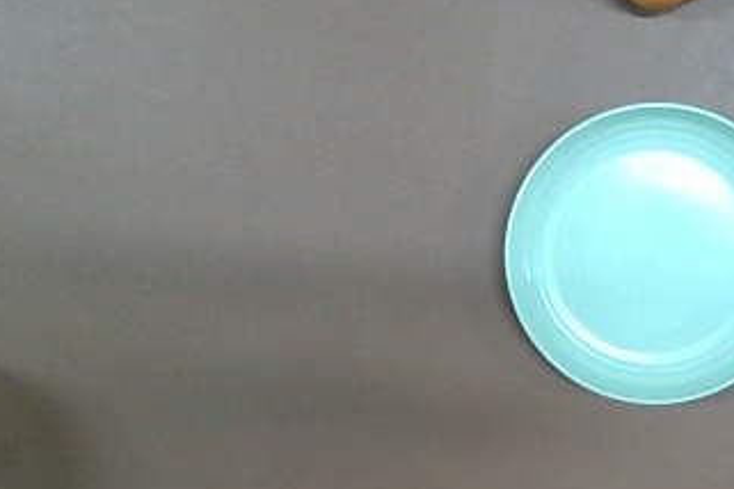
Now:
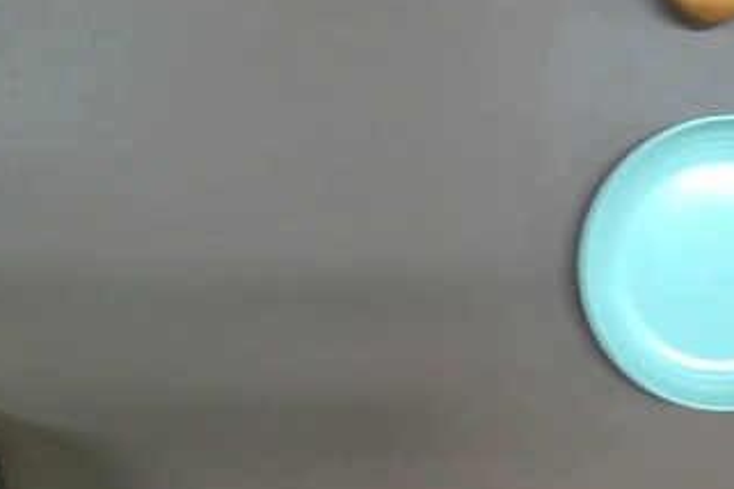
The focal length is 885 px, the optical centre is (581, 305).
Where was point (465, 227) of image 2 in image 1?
[399, 199]
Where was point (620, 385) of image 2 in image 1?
[544, 368]
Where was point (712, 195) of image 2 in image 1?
[644, 183]
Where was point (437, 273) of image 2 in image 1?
[370, 242]
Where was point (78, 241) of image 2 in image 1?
[32, 186]
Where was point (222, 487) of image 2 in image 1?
[153, 437]
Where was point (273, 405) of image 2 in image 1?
[205, 361]
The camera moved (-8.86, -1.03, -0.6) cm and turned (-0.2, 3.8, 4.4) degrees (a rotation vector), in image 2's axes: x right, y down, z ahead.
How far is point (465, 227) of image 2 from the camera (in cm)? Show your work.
In image 1: (399, 199)
Lens distortion: small
Corrected for the turn = (399, 199) rotated by (0.2, -3.8, -4.4) degrees = (329, 211)
Disparity in x = 329 - 465 = -136 px
Pixels from centre = 329 - 581 = -252 px
Depth = (focal length * move right - pixels from centre * move ahead) / disparity = (885 * (-8.86) - (-252) * (-0.6)) / (-136) = (-7841.1 - 151.2) / (-136) = -7992.3 / (-136) = 58.8 cm
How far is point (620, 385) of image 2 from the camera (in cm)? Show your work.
In image 1: (544, 368)
Lens distortion: small
Corrected for the turn = (544, 368) rotated by (0.2, -3.8, -4.4) degrees = (490, 370)
Disparity in x = 490 - 620 = -130 px
Pixels from centre = 490 - 581 = -91 px
Depth = (focal length * move right - pixels from centre * move ahead) / disparity = (885 * (-8.86) - (-91) * (-0.6)) / (-130) = (-7841.1 - 54.6) / (-130) = -7895.7 / (-130) = 60.7 cm
